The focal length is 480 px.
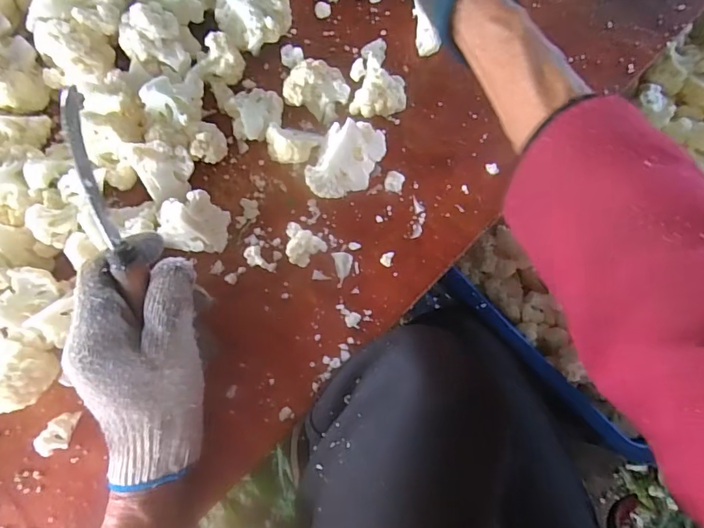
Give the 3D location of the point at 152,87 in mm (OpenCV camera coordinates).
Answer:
(-147, -130, 351)

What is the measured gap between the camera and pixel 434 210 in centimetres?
37.2

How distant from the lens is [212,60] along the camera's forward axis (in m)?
0.38

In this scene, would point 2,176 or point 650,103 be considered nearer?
point 2,176

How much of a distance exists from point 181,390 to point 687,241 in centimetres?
27.3

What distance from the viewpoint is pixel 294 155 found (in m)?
0.36

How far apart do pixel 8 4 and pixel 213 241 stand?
0.829 ft

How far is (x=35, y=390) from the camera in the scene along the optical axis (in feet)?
1.04

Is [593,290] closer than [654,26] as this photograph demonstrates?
Yes

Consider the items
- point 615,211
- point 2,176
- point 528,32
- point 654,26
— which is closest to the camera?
point 615,211

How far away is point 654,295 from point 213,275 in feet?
0.92

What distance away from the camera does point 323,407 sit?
292 millimetres

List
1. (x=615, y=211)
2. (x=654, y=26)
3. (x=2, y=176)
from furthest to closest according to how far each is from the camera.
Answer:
(x=654, y=26)
(x=2, y=176)
(x=615, y=211)

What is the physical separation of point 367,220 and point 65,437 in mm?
260

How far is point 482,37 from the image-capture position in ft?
1.02

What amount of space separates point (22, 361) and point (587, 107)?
1.238 feet

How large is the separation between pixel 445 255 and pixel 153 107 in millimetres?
246

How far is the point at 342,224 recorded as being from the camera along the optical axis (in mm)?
370

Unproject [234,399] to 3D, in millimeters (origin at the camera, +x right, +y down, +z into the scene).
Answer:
(-82, 94, 332)

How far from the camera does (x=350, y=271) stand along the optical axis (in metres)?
0.36

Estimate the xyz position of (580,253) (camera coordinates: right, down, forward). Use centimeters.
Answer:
(12.6, -0.6, 26.3)

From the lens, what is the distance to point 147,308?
0.27m

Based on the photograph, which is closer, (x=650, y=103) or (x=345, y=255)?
(x=345, y=255)
